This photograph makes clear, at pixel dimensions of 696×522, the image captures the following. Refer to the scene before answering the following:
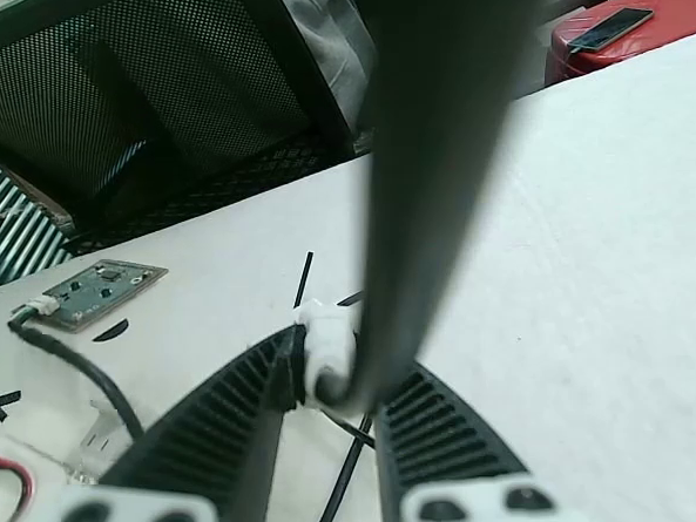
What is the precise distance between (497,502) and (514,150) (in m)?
0.334

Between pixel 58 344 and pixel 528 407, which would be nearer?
pixel 528 407

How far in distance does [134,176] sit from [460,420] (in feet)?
2.293

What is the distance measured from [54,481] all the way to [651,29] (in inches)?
39.55

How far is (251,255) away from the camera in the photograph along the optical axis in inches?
15.36

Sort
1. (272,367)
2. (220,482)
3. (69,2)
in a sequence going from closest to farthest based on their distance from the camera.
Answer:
(220,482) < (272,367) < (69,2)

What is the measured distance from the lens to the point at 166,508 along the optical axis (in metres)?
0.073

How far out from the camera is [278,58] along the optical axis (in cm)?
58.6

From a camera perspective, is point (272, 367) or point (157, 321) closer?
point (272, 367)

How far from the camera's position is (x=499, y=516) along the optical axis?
0.235 feet

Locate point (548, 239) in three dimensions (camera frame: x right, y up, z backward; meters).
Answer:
(0.117, 0.012, -0.307)

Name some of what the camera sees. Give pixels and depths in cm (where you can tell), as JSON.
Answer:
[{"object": "white held plug", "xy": [325, 351], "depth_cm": 12.3}, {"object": "black cord", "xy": [437, 154]}]

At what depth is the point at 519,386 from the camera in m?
0.250

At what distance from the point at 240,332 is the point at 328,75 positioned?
0.400 meters

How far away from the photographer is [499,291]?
29.2 centimetres

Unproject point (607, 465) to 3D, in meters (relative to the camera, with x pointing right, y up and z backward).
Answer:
(0.105, -0.083, -0.215)

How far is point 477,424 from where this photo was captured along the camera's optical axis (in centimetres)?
9.3

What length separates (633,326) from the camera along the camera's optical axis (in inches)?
9.96
